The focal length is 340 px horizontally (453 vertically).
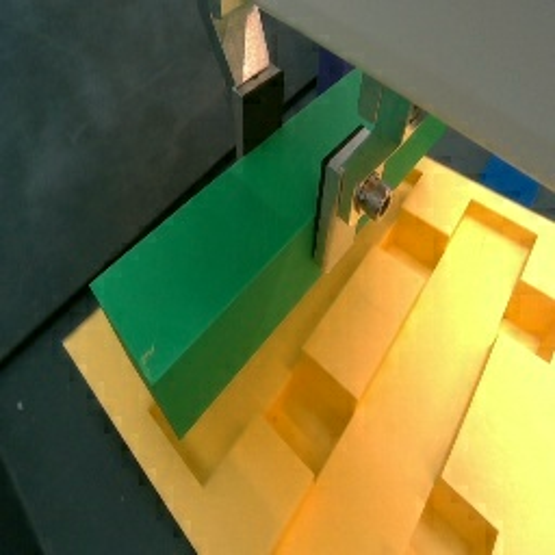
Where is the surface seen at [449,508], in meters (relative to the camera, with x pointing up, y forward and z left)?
(-0.073, 0.143, -0.076)

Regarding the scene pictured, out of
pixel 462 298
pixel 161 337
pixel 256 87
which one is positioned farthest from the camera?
pixel 462 298

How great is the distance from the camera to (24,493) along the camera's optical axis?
0.631ft

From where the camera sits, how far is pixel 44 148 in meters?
0.25

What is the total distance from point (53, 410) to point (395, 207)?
0.25 meters

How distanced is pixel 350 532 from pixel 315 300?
0.297 ft

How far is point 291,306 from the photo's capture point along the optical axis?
142 millimetres

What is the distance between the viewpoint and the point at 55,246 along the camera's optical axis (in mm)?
250

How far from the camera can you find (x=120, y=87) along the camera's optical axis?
0.916 ft

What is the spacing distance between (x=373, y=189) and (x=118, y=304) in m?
0.08

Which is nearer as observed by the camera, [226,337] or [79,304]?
[226,337]

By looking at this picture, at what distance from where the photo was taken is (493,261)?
0.20 m

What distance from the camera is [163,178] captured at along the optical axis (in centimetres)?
29.6

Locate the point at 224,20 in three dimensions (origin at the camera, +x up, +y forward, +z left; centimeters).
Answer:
(6.5, 11.3, 1.6)

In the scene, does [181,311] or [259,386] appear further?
[259,386]

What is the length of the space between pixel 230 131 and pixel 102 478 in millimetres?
248

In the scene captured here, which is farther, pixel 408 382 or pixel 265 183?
pixel 408 382

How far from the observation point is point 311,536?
0.14m

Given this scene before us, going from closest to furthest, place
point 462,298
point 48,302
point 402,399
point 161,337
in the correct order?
point 161,337, point 402,399, point 462,298, point 48,302

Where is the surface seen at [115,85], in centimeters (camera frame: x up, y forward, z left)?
(12.0, 27.7, 12.8)

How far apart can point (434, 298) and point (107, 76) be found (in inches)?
10.81

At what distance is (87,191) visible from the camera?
0.864 feet

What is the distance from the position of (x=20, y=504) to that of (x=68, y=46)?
24.1cm
